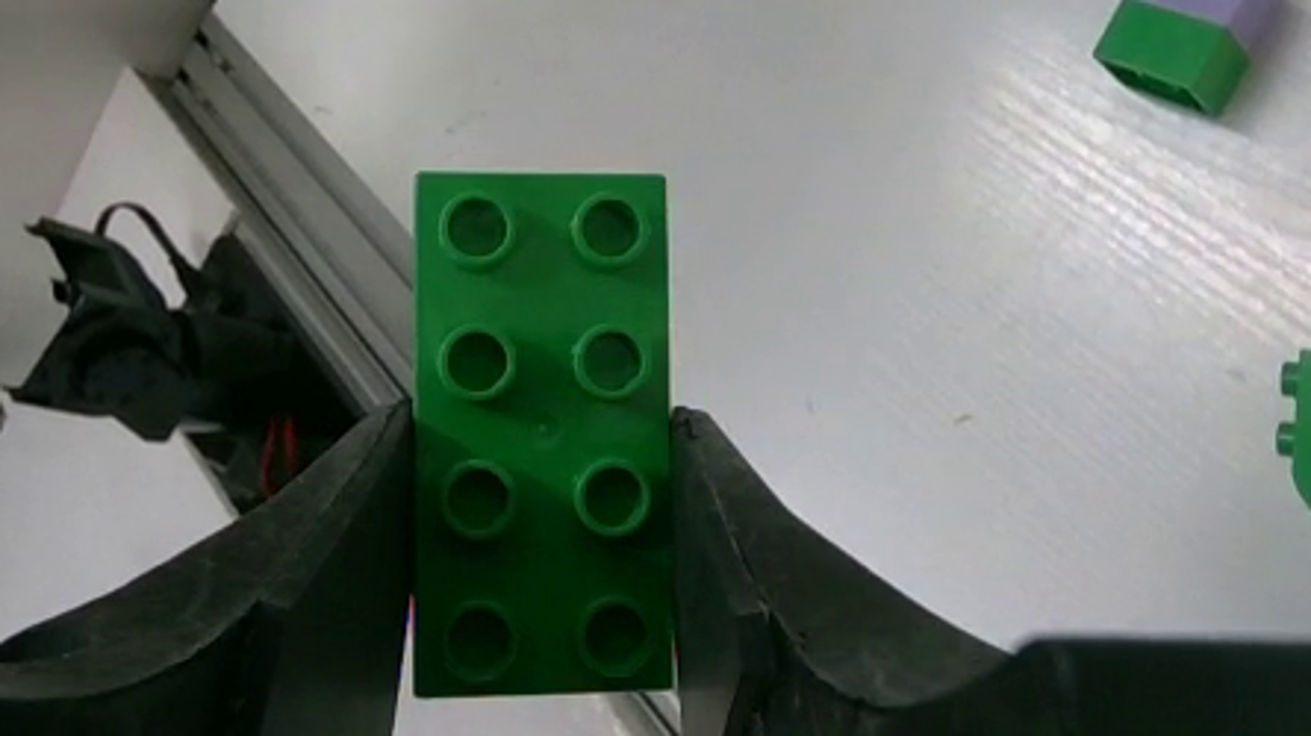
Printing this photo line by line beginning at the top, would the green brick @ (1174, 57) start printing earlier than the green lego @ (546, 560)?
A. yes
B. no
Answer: A. yes
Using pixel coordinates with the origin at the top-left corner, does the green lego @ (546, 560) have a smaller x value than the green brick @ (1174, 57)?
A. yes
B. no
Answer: A. yes
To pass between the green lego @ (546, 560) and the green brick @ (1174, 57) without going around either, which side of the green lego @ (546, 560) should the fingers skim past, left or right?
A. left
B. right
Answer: B. right
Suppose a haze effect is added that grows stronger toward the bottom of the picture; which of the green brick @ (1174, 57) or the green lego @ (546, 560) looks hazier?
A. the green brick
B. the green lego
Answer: B. the green lego
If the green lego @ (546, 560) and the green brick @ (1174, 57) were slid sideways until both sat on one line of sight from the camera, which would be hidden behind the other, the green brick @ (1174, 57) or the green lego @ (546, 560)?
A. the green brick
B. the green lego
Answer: A. the green brick
